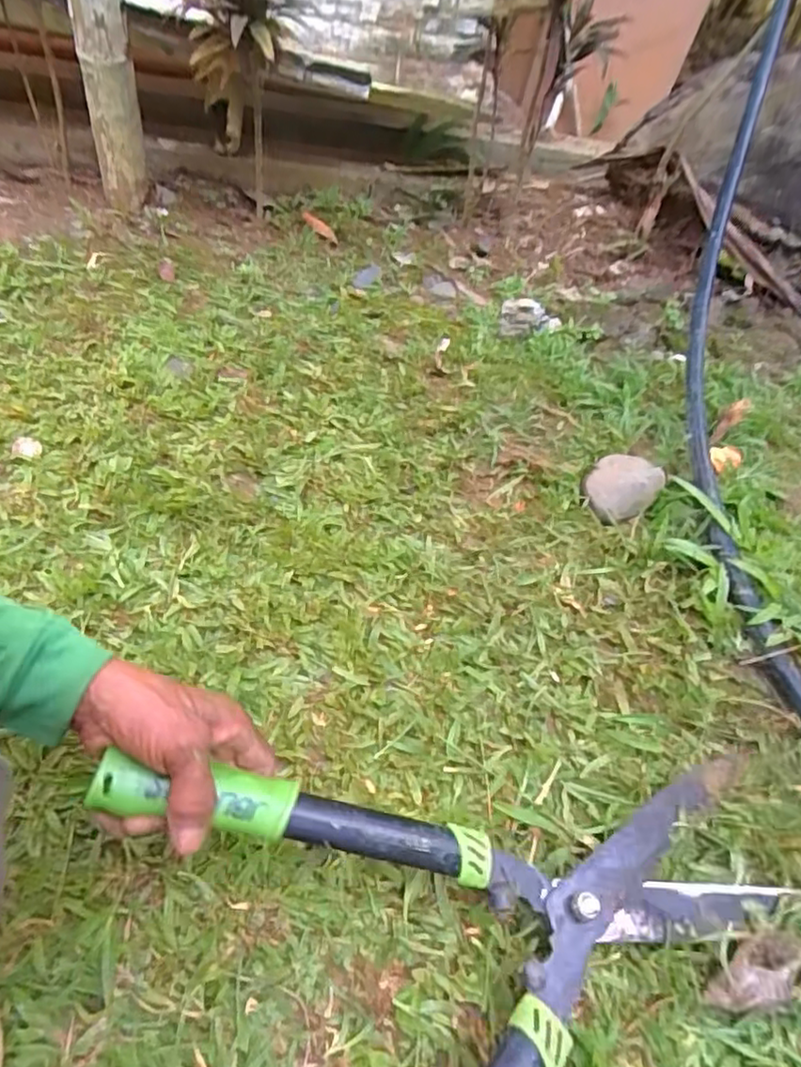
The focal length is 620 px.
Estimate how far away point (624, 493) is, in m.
0.696
